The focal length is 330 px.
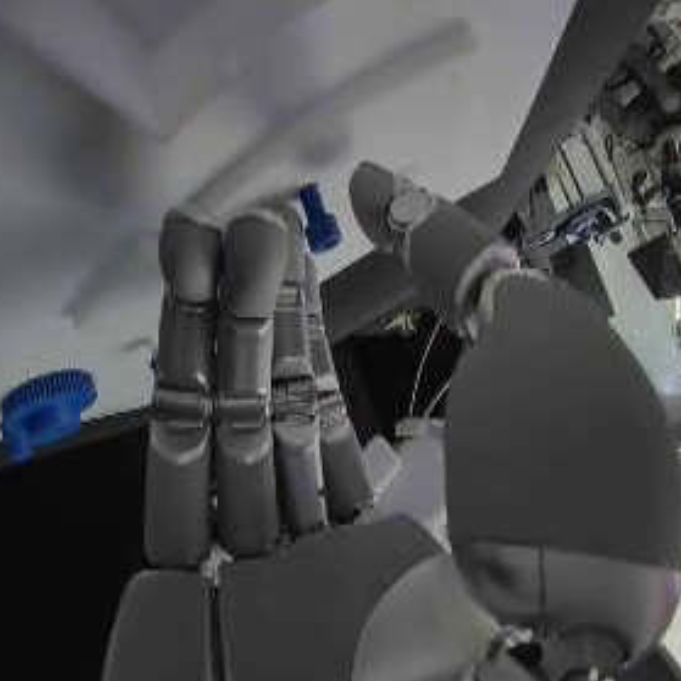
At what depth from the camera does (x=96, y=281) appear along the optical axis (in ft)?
0.347

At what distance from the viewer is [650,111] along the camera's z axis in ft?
4.090

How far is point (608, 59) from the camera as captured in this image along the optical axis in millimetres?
117

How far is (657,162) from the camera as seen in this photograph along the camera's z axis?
1.406m

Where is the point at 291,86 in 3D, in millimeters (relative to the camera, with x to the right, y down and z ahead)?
(-15, -55, 78)

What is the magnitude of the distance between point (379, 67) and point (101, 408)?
11.67 inches

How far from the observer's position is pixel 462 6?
70 millimetres

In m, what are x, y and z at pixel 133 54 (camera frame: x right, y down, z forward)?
(-0.044, -0.045, 0.050)

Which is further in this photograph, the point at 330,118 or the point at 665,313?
the point at 665,313

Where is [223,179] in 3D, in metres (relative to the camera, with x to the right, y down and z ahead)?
(-0.039, -0.042, 0.099)

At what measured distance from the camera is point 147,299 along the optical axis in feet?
0.457

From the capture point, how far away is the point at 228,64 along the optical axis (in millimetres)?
64

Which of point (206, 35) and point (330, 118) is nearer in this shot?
point (206, 35)

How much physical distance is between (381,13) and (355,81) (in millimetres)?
20

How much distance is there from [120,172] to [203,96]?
2.9cm

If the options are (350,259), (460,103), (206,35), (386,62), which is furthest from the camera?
(350,259)

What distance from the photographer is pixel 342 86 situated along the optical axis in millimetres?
85

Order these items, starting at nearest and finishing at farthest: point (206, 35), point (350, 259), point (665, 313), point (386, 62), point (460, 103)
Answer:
point (206, 35) → point (386, 62) → point (460, 103) → point (350, 259) → point (665, 313)

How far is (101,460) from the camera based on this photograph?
69.5 cm

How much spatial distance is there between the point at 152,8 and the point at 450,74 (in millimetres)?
95

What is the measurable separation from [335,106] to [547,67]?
0.106 meters

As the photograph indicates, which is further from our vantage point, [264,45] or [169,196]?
[169,196]
